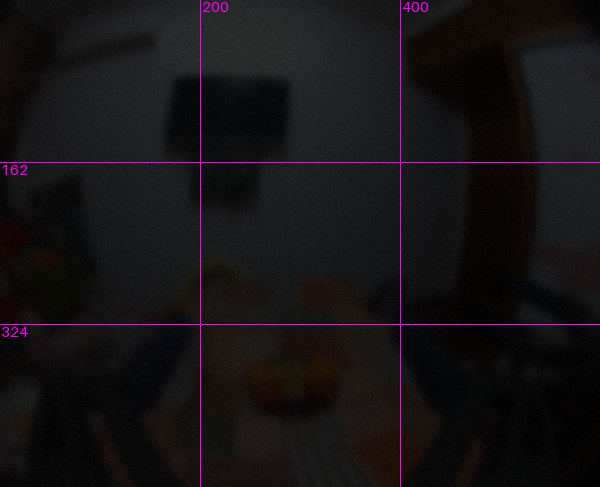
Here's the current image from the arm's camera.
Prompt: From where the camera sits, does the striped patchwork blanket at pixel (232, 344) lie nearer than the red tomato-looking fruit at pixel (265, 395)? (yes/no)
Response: no

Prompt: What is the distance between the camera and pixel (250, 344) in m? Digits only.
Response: 0.622

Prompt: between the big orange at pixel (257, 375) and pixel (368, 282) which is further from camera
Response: pixel (368, 282)

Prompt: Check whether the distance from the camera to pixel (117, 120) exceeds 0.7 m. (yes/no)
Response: yes

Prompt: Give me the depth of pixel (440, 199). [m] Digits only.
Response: 1.953

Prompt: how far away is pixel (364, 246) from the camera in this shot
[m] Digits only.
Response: 1.791

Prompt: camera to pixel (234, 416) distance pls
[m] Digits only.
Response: 0.378

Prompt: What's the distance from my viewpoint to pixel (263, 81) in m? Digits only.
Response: 1.298

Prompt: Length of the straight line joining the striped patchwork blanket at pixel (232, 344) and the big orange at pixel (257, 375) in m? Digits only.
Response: 0.194

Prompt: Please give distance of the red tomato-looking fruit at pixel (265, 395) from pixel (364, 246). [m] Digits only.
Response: 1.520

